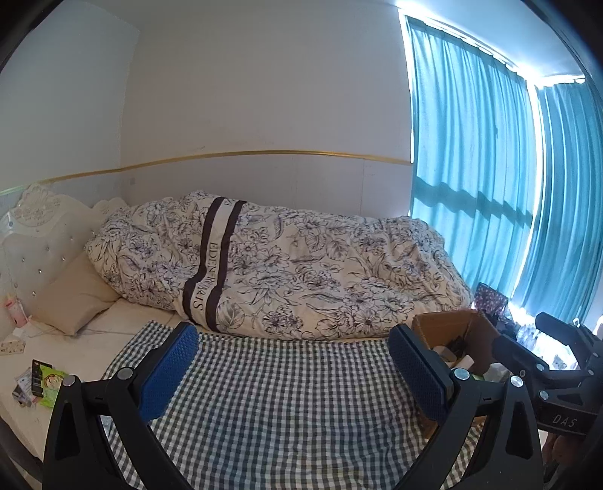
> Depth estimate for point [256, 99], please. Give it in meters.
1.17m.
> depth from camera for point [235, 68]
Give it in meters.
1.09m.
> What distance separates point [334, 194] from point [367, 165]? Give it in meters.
0.28m.
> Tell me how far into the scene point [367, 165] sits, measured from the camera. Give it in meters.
1.27m.
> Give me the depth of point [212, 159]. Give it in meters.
1.30m.
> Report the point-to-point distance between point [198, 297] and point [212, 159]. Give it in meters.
0.99m.
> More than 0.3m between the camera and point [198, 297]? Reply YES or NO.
YES.
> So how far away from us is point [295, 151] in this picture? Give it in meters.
1.27m.
